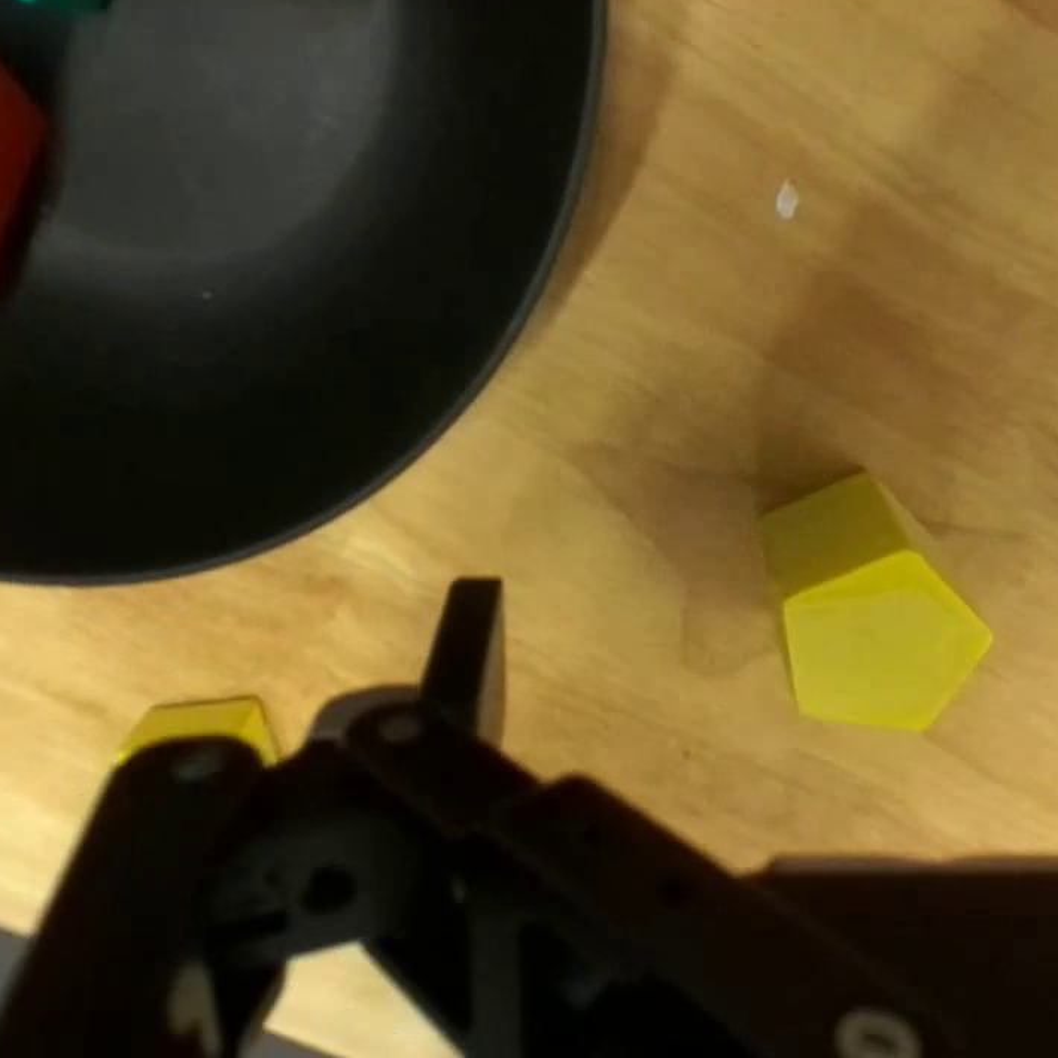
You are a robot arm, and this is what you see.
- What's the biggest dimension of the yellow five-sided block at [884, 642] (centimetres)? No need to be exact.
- About 5 cm, I think.
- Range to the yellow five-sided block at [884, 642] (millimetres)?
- Somewhere near 201 mm.
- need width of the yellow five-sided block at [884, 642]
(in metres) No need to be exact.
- 0.03 m, roughly.
